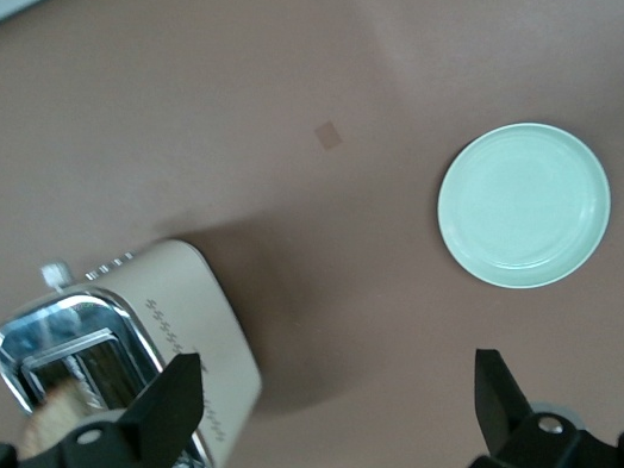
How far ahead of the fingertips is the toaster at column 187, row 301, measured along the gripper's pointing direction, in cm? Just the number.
33.9

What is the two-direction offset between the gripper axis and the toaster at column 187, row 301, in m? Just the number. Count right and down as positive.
-0.194, 0.095

